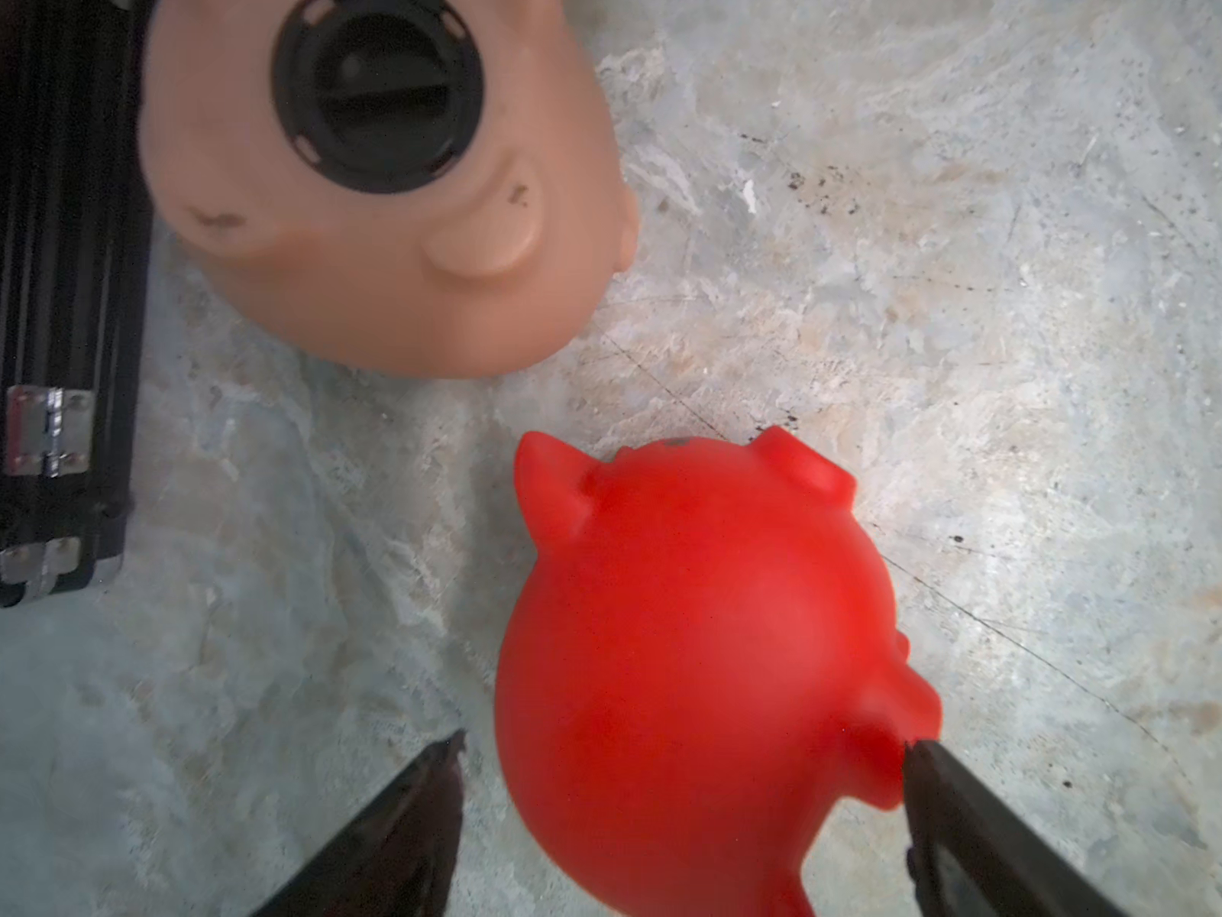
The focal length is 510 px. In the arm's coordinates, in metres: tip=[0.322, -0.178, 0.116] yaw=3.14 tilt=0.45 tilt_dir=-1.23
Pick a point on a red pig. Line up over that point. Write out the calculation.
Red pig: at (712, 695)
Going straight down, the gripper lands at: (691, 710)
Error right in the image ≈ 0.004 m
Error up in the image ≈ 0.003 m
Image right, in the arm's axes = (cos(yaw), sin(yaw)) = (cos(3.14), sin(3.14)) = (-1.000, 0.002)
Image up, in the arm's axes = (-sin(yaw), cos(yaw)) = (-0.002, -1.000)
Move = error right × image right + error up × image up = 0.004 × (-1.000, 0.002) + 0.003 × (-0.002, -1.000) = (-0.004, -0.003) m
Goal = tip + move = (0.322, -0.178) + (-0.004, -0.003) = (0.318, -0.181) m
Distance to move = √((-0.004)² + (-0.003)²) = 0.005 m
Lined up before moving (within 0.02 m)? 0.005 < 0.02, so yes
